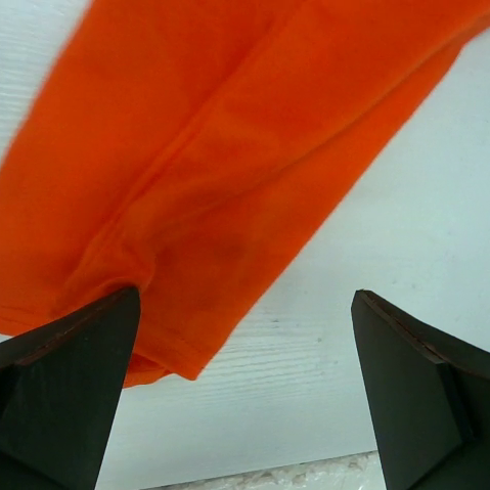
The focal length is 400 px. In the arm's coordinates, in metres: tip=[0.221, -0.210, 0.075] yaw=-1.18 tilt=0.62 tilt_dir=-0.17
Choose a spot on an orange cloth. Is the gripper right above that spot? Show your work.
Orange cloth: pixel (195, 133)
Where the gripper would land: (212, 253)
Error right in the image: about -0.004 m
Error up in the image: about 0.055 m
Image right, in the arm's axes = (cos(yaw), sin(yaw)) = (cos(-1.18), sin(-1.18)) = (0.381, -0.925)
Image up, in the arm's axes = (-sin(yaw), cos(yaw)) = (0.925, 0.381)
Move = error right * image right + error up * image up = -0.004 * (0.381, -0.925) + 0.055 * (0.925, 0.381) = (0.049, 0.025) m
Target = tip + move = (0.221, -0.210) + (0.049, 0.025) = (0.270, -0.185) m
Distance to move = sqrt(0.049^2 + 0.025^2) = 0.055 m
Lined up (within 0.02 m)? 0.055 >= 0.02, so no
